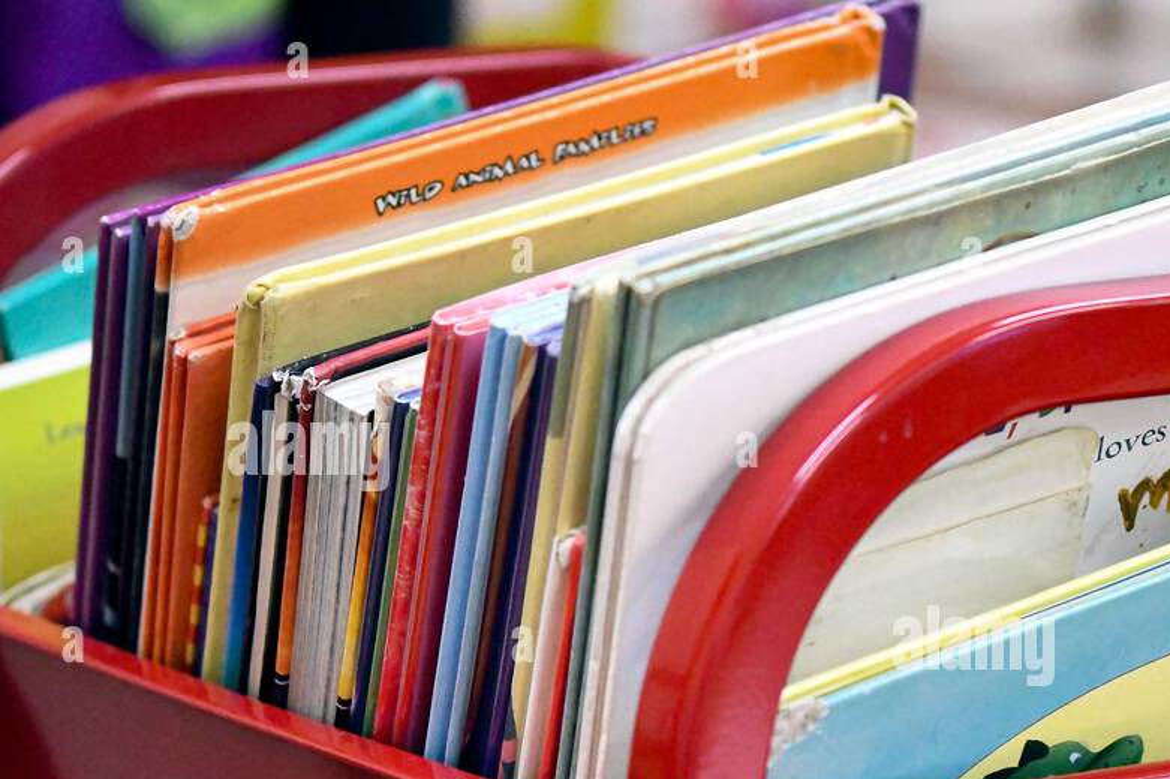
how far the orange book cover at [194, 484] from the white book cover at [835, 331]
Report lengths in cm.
27.5 cm
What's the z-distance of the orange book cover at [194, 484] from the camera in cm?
129.2 cm
